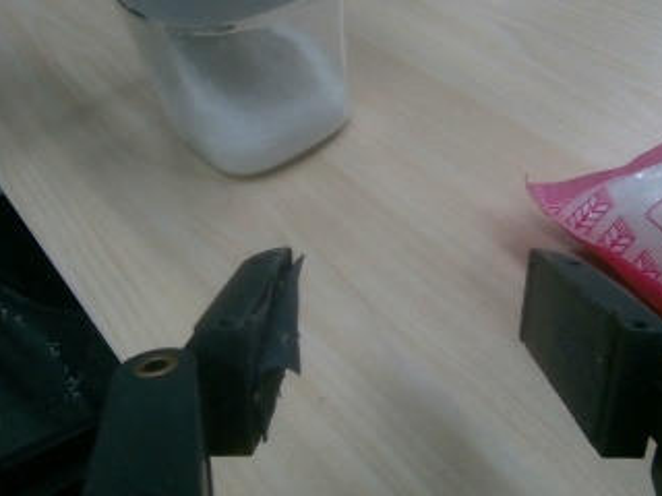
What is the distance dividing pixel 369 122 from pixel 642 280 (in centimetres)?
13.1

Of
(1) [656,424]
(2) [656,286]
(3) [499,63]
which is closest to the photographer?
(1) [656,424]

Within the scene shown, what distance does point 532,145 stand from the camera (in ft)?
0.644

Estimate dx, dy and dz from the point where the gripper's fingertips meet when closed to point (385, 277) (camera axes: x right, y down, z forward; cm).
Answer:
(0.2, 0.4, 5.0)

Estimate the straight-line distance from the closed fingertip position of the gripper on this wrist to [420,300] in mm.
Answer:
47

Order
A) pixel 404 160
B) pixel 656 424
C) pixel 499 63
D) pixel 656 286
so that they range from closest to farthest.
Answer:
pixel 656 424, pixel 656 286, pixel 404 160, pixel 499 63

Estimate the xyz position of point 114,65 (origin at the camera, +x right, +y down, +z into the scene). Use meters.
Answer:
(-0.116, -0.099, 0.253)

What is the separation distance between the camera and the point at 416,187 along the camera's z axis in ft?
0.609

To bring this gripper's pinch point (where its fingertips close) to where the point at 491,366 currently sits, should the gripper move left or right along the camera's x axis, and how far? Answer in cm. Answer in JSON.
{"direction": "right", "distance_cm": 3.3}

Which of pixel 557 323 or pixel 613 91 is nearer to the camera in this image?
pixel 557 323

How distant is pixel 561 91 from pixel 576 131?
0.099ft

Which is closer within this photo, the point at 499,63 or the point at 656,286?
the point at 656,286

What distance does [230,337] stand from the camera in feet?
0.219

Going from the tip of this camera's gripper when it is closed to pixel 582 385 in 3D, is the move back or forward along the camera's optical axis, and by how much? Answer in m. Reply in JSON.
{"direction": "back", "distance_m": 0.042}

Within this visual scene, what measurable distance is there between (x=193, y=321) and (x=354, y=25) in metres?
0.199

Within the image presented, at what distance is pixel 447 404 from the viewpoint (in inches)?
5.25

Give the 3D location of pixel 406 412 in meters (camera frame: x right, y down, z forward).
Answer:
(0.023, 0.049, 0.133)

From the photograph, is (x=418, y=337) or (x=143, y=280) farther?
(x=143, y=280)

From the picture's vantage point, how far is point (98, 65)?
0.254 meters

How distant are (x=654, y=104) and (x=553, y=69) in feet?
0.172

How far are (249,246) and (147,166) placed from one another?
6.8 centimetres

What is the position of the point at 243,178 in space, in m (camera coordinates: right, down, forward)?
(-0.037, -0.029, 0.195)

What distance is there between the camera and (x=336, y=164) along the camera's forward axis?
19.7 cm

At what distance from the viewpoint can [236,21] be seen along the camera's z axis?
14.0cm

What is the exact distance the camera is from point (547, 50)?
24.0 cm

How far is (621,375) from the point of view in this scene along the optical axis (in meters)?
0.061

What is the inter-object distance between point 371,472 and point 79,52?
26.8 centimetres
